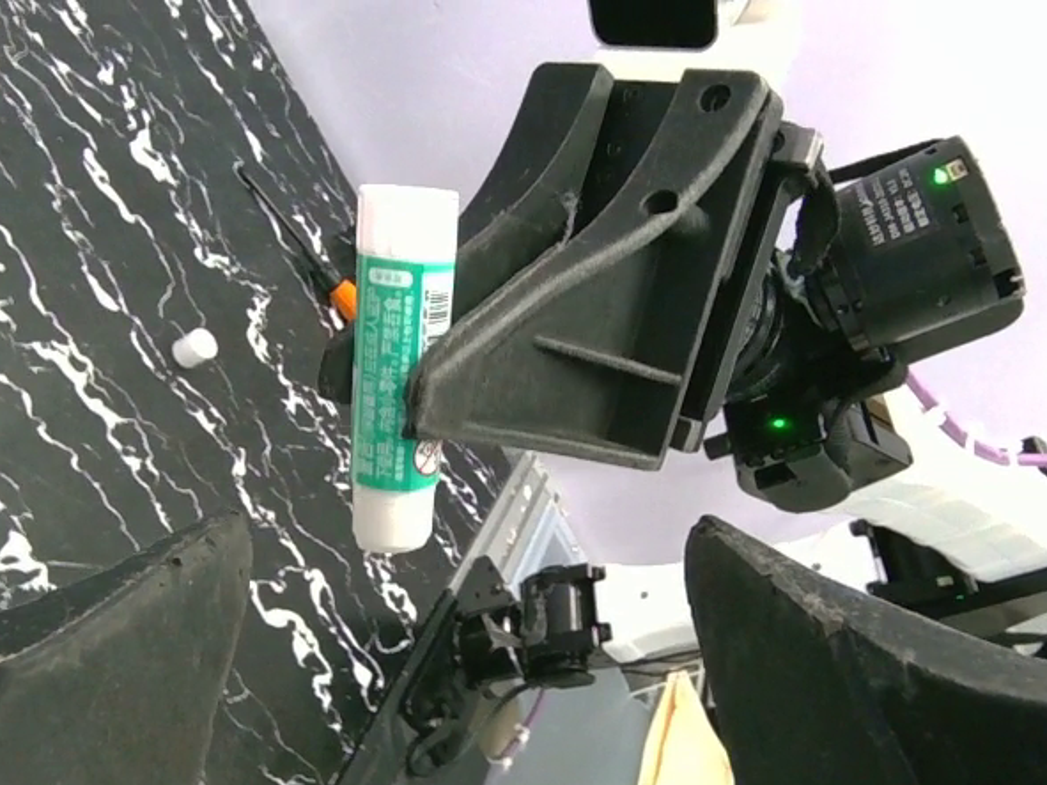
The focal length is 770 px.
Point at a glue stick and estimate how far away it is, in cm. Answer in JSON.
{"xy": [410, 217], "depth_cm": 13.9}
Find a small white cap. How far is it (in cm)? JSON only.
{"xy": [195, 349], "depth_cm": 50.3}
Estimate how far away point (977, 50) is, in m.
0.59
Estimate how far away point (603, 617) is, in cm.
56.8
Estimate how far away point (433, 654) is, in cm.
62.3
